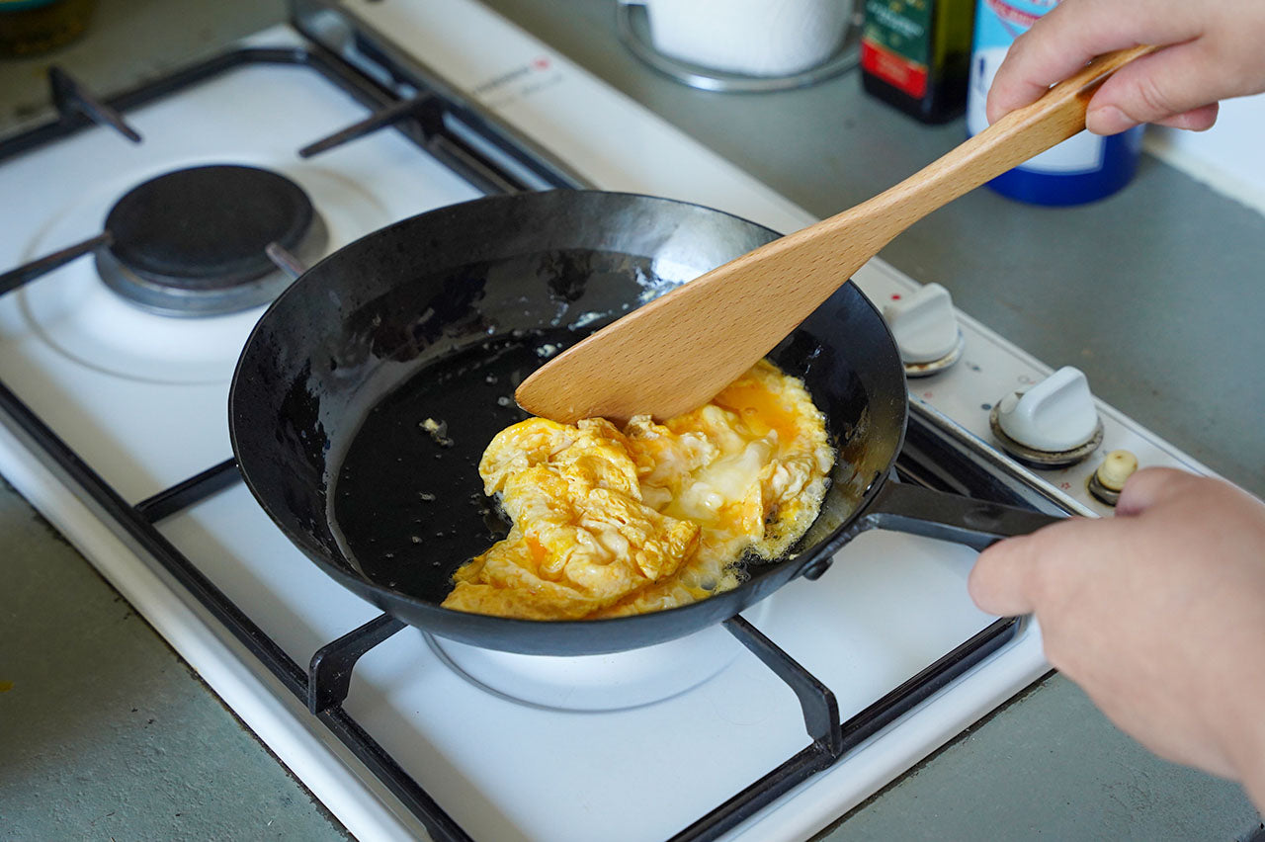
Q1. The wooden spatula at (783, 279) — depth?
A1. 0.658 m

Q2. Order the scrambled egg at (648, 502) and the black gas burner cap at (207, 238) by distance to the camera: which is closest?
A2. The scrambled egg

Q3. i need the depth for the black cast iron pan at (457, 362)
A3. 0.744 m

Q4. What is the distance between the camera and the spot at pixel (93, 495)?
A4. 0.694 m

